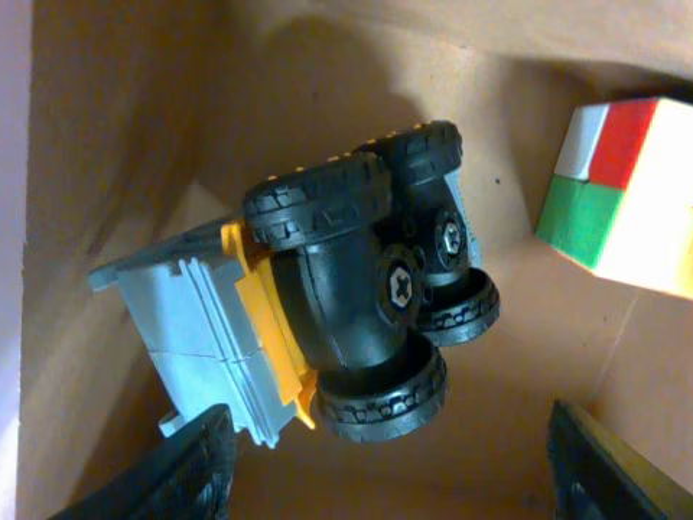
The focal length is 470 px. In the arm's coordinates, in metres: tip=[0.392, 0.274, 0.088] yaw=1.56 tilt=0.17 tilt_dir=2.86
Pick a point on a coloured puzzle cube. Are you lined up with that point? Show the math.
Coloured puzzle cube: pixel (680, 179)
Where the gripper would land: (377, 402)
Error right in the picture ~ 0.084 m
Error up in the picture ~ 0.046 m
Picture right, in the arm's axes = (cos(yaw), sin(yaw)) = (cos(1.56), sin(1.56)) = (0.011, 1.000)
Picture up, in the arm's axes = (-sin(yaw), cos(yaw)) = (-1.000, 0.011)
Move = error right * picture right + error up * picture up = 0.084 * (0.011, 1.000) + 0.046 * (-1.000, 0.011) = (-0.045, 0.085) m
Target = tip + move = (0.392, 0.274) + (-0.045, 0.085) = (0.347, 0.359) m
Length of the move = sqrt((-0.045)**2 + 0.085**2) = 0.096 m
Lined up (within 0.02 m)? 0.096 >= 0.02, so no
